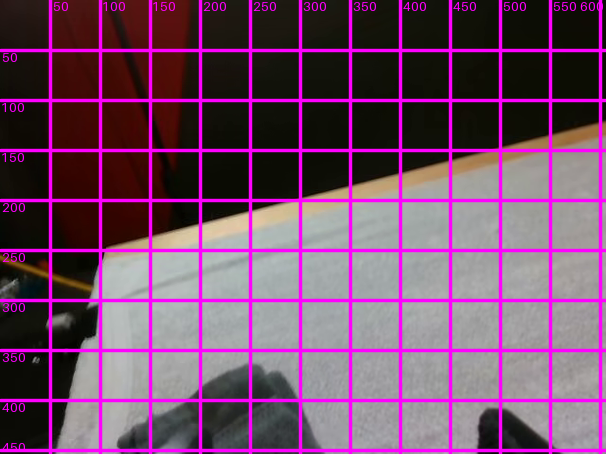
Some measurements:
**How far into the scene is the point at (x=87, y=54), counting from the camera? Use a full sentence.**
The camera is separated from the point at (x=87, y=54) by 124.3 centimetres.

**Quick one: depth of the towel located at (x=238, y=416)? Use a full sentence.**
The towel located at (x=238, y=416) lies at roughly 54.9 centimetres from the camera.

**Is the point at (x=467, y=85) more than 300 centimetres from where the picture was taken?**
No

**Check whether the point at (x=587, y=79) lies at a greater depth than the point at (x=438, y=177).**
Yes

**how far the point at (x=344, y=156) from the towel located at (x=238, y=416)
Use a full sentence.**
The actual distance between the point at (x=344, y=156) and the towel located at (x=238, y=416) is close to 91.3 centimetres.

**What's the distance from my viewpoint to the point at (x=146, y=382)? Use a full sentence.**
Looking through the camera, the point at (x=146, y=382) is about 64.4 centimetres away.

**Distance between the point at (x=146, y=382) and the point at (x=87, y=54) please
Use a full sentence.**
The distance from the point at (x=146, y=382) to the point at (x=87, y=54) is 86.8 centimetres.

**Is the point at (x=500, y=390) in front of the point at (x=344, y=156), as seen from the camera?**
Yes

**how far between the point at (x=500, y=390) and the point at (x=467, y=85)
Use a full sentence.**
A straight line from the point at (x=500, y=390) to the point at (x=467, y=85) would be 91.7 centimetres long.

